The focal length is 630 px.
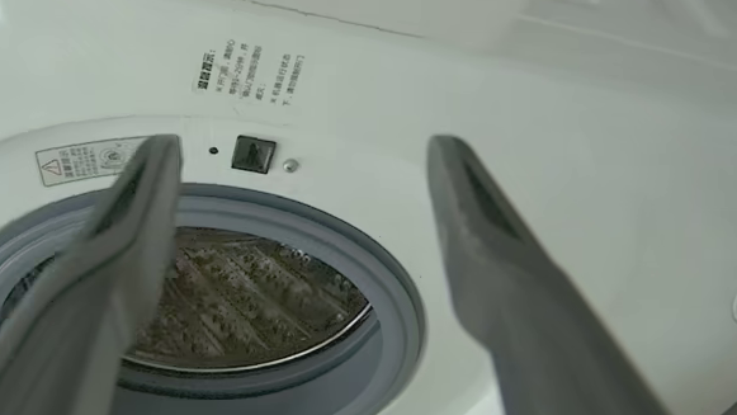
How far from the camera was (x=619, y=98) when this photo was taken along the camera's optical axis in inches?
12.92

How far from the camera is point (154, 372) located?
625 mm

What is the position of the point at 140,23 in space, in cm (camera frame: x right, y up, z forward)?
(-10.1, 8.1, 26.0)

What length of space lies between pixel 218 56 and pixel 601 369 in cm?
24.0

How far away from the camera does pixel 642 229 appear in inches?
15.77

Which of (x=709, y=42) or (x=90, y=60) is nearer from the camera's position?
(x=90, y=60)

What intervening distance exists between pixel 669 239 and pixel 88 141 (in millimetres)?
350

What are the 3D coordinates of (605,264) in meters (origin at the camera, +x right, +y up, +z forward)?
(0.147, -0.034, 0.421)

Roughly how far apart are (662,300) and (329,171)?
0.831 feet

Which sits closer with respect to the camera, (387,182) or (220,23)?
(220,23)

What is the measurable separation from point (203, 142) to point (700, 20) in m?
0.361

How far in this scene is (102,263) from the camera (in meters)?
0.083

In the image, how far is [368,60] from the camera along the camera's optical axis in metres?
0.290

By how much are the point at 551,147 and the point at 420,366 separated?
0.790 ft

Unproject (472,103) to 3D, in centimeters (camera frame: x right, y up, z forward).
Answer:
(5.1, 5.3, 31.6)

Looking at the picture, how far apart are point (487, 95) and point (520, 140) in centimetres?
3.7

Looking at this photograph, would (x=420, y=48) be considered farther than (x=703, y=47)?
No

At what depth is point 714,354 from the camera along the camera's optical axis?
0.519m

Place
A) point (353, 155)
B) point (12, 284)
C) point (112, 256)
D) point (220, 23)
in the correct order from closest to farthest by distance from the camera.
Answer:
point (112, 256), point (220, 23), point (353, 155), point (12, 284)

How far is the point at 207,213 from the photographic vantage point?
371 millimetres

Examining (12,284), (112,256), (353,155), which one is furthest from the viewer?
(12,284)

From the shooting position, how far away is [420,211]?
0.394 meters

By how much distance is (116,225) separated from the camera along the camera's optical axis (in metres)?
0.088
